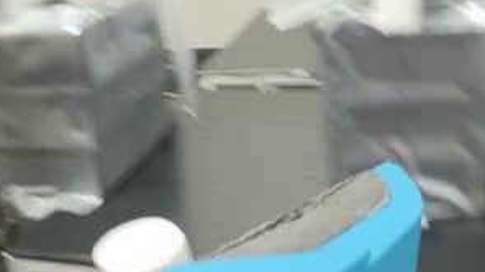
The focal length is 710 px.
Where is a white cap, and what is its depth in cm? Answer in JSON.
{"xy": [140, 251], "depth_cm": 32.4}
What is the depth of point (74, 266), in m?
0.412
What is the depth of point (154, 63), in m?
0.516
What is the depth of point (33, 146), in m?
0.473
